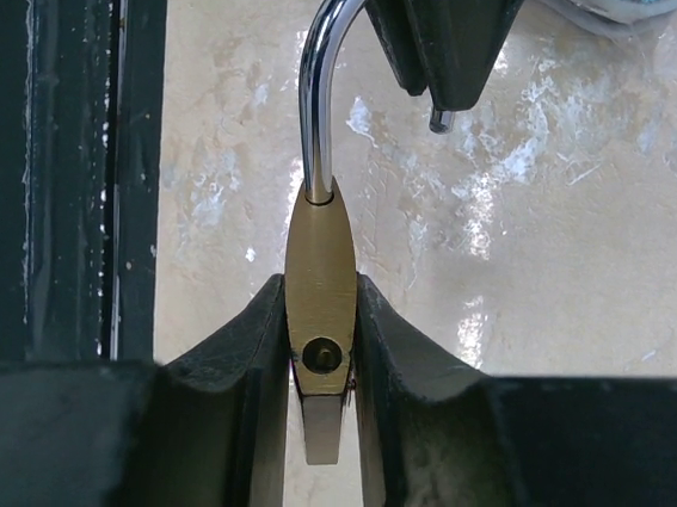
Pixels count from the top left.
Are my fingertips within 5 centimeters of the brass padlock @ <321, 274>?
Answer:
Yes.
